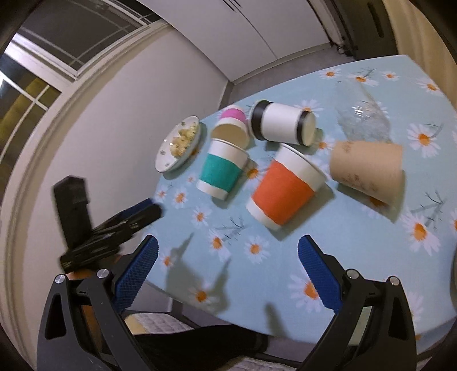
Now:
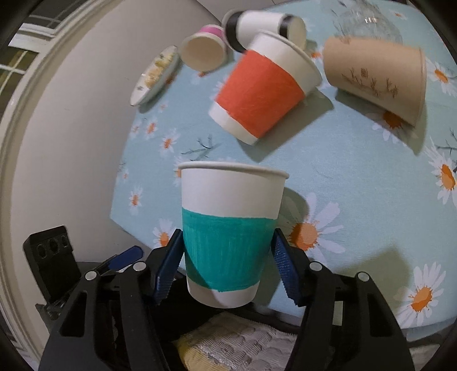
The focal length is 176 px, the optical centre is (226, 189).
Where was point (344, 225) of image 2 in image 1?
hidden
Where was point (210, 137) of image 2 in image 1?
[241, 218]
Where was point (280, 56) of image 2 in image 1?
[300, 171]
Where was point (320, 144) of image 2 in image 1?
[324, 226]
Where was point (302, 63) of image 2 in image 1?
[314, 173]
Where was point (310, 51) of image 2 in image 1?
[318, 141]
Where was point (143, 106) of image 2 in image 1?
[169, 173]
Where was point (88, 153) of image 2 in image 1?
[109, 206]
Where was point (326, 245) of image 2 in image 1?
hidden
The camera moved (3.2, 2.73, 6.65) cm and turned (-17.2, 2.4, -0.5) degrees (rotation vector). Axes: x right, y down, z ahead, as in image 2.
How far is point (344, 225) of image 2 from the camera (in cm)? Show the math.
Match in image 1: hidden, so can't triangulate
Depth: about 10.9 cm
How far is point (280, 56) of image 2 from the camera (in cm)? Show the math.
Match in image 1: (300, 171)
Lens distortion: too large to triangulate
Depth: about 9.7 cm
